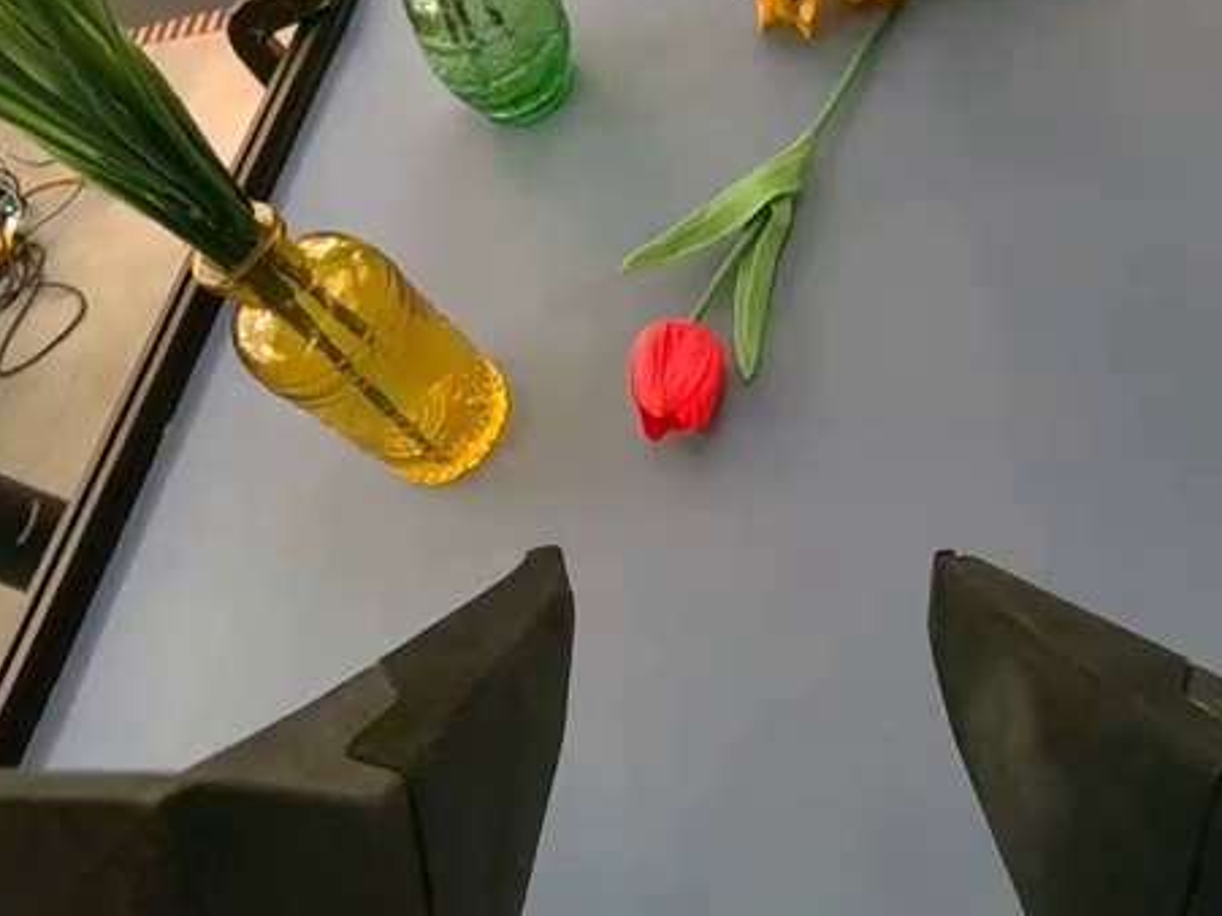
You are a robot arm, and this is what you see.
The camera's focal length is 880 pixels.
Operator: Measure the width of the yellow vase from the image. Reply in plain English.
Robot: Measured across, the yellow vase comes to 2.3in.
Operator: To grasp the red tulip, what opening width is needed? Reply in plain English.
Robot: In reality, the red tulip is 1.3in wide.
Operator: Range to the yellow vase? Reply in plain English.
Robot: Relative to the camera, the yellow vase sits at a depth of 12.0in.
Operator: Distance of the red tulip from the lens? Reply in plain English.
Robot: The estimated depth of the red tulip from the camera is 12.6in.
